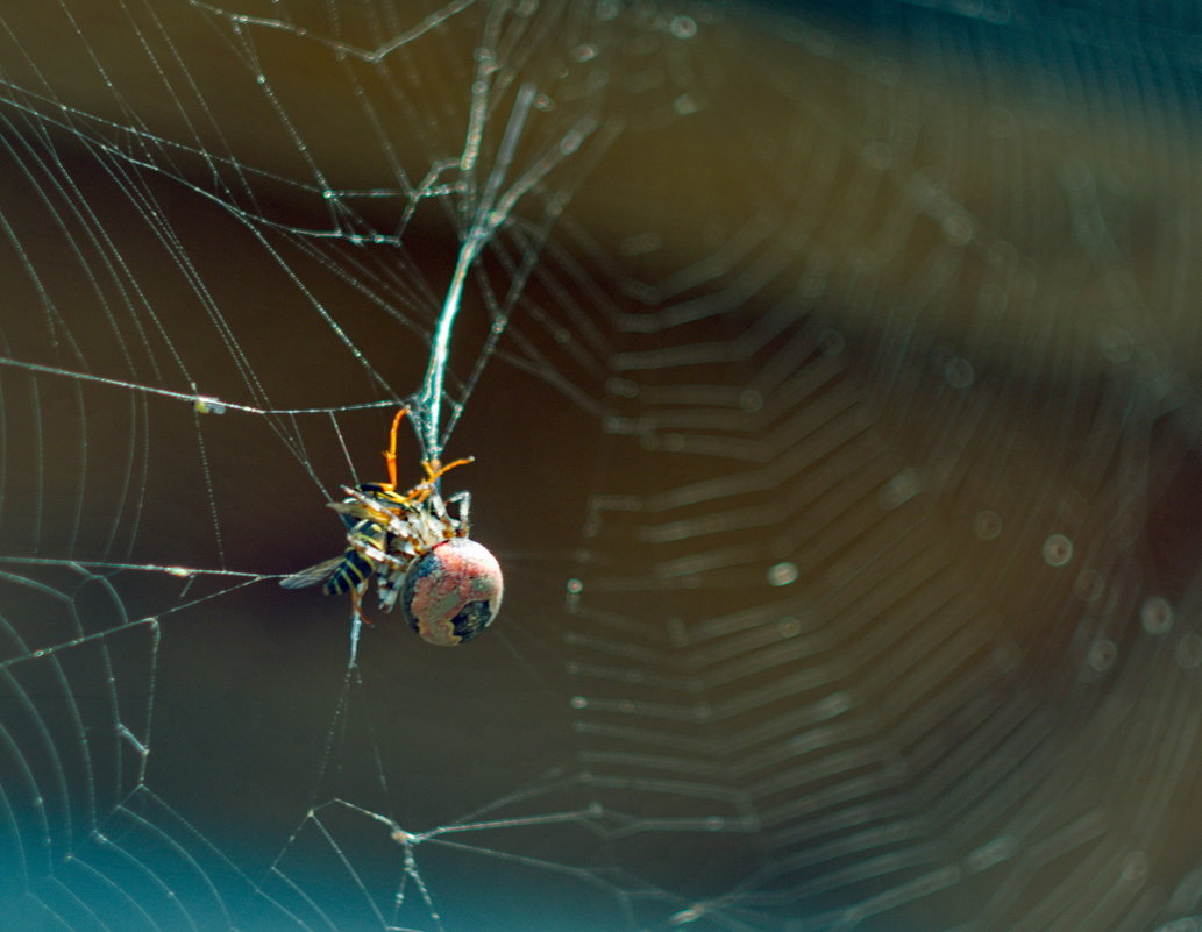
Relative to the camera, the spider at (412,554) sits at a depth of 111 mm.
